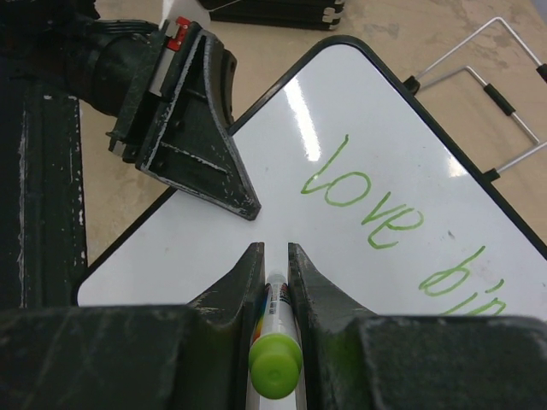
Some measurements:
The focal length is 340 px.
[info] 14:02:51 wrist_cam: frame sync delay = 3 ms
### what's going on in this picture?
a dark gripper holds a green-tipped marker in front of a whiteboard with green handwriting on it, while another robot gripper sits at the upper left.

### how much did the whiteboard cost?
can't tell from the photo

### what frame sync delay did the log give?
3 ms

### Looking at this photo, what's the depth of the green-capped marker seen at (275,360)?
About 7.2 cm

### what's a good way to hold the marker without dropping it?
grip it firmly around the barrel

